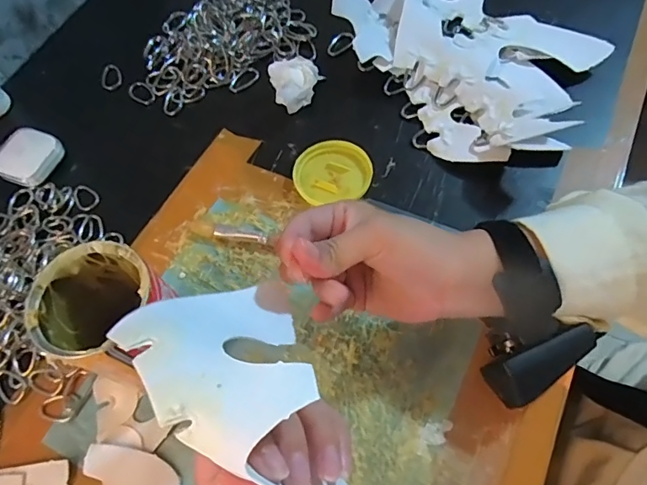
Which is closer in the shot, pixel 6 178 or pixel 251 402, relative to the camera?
pixel 251 402

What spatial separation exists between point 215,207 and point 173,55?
18.6cm

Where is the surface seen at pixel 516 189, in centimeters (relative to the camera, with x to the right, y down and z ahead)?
(16.0, -4.4, 39.2)

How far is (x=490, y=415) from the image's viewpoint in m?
0.316

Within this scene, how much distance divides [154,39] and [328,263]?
0.382m

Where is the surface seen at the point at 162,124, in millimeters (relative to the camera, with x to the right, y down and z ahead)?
(-156, -115, 458)

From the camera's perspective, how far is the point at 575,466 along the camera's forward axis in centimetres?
39.6

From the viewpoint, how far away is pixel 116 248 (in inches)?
10.33

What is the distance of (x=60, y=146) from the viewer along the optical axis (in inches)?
17.32

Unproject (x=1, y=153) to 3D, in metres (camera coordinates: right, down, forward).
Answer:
(-0.289, -0.080, 0.425)

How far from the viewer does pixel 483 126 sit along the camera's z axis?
40.3 cm

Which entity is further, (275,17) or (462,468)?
(275,17)

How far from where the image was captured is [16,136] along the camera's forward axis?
43.3 cm

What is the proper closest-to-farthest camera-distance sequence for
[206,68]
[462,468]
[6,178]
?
[462,468], [6,178], [206,68]

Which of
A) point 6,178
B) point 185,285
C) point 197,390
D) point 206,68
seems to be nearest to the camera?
point 197,390

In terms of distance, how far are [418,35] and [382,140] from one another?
0.336ft

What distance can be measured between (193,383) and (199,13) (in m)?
0.416

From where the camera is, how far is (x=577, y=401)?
0.447m

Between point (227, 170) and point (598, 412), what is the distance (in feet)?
1.296

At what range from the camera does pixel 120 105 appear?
1.552 ft

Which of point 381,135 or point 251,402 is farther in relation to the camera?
point 381,135

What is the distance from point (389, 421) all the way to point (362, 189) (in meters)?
0.183

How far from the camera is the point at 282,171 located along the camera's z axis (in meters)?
0.419
